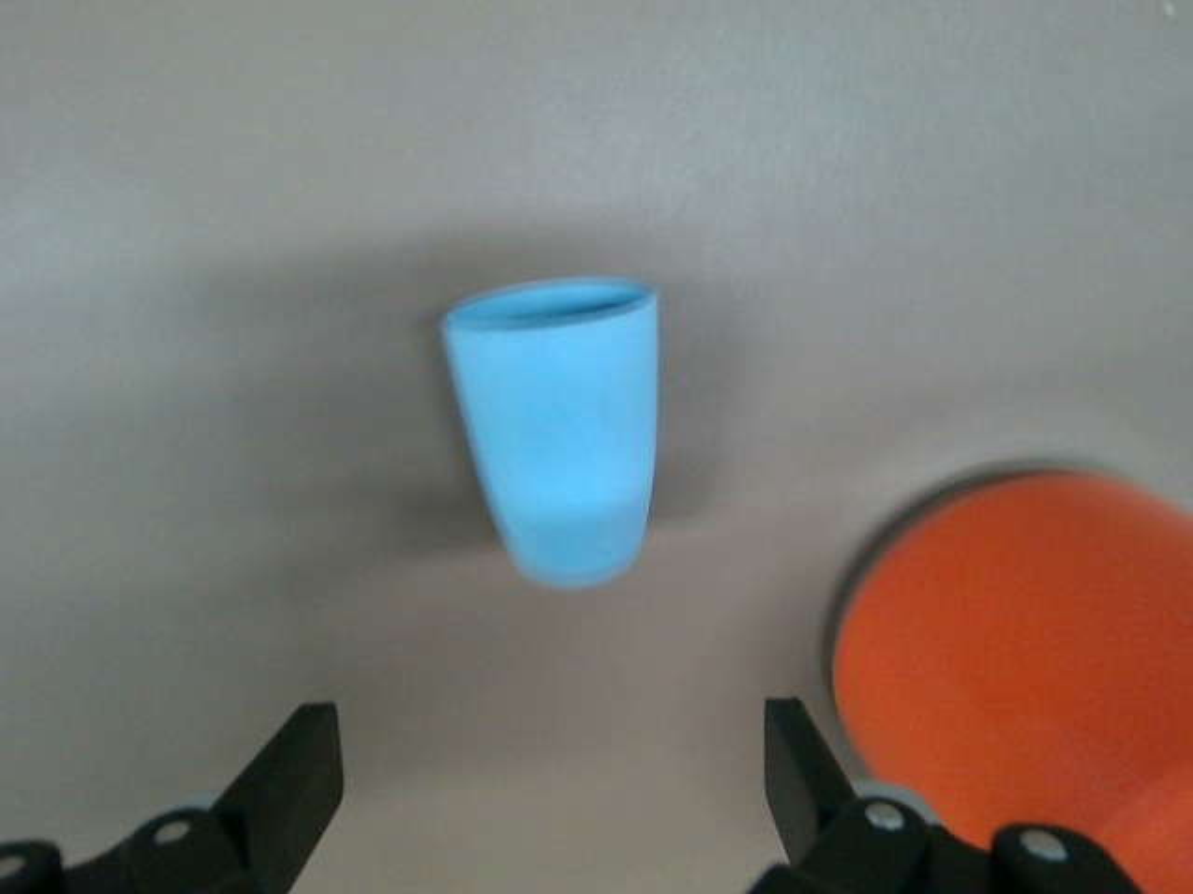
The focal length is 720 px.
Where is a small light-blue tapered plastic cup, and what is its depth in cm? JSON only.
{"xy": [552, 362], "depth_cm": 23.6}
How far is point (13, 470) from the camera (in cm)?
30.5
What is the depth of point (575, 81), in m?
0.266
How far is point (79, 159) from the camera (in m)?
0.270
